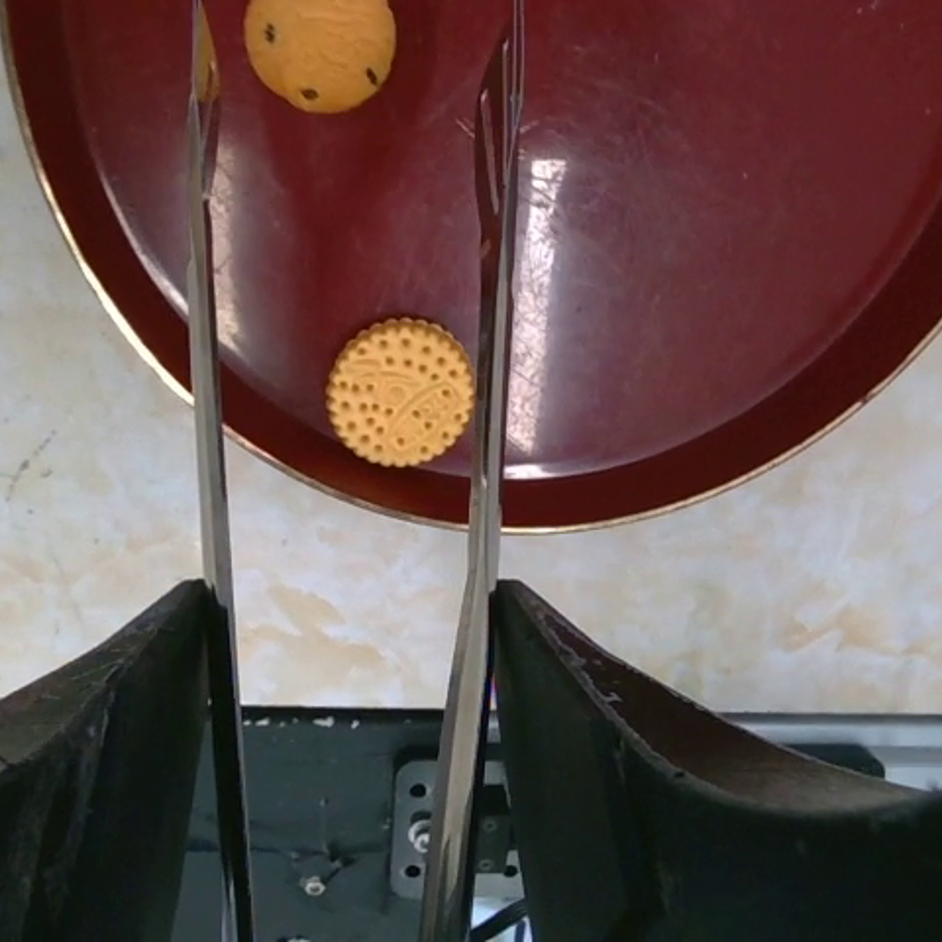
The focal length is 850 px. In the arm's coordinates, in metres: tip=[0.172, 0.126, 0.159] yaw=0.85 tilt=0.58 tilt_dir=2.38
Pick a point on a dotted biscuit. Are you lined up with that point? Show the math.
Dotted biscuit: pixel (401, 377)
Spot straight below the gripper: (349, 423)
Offset right in the image ≈ 0.016 m
Offset up in the image ≈ 0.015 m
Image right, in the arm's axes = (cos(yaw), sin(yaw)) = (cos(0.85), sin(0.85)) = (0.660, 0.751)
Image up, in the arm's axes = (-sin(yaw), cos(yaw)) = (-0.751, 0.660)
Move = offset right × image right + offset up × image up = 0.016 × (0.660, 0.751) + 0.015 × (-0.751, 0.660) = (-0.001, 0.022) m
Goal = tip + move = (0.172, 0.126) + (-0.001, 0.022) = (0.171, 0.148) m
Length of the move = √((-0.001)² + 0.022²) = 0.022 m
Lined up (within 0.02 m)? 0.022 ≥ 0.02, so no
